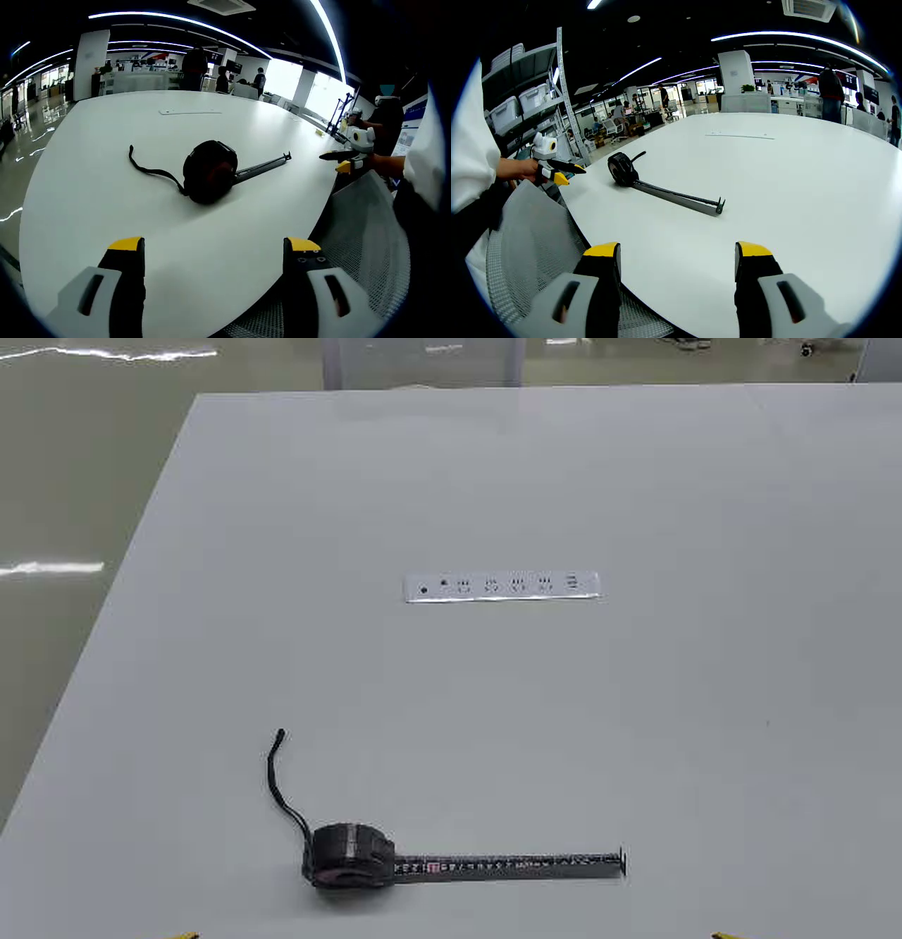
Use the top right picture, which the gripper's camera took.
[INFO] distance camera to the blade at pixel <680, 199>: 280 mm
[INFO] pixel <654, 208> ↔ the blade at pixel <680, 199> distance: 54 mm
[INFO] distance from camera to pixel <623, 286>: 149 mm
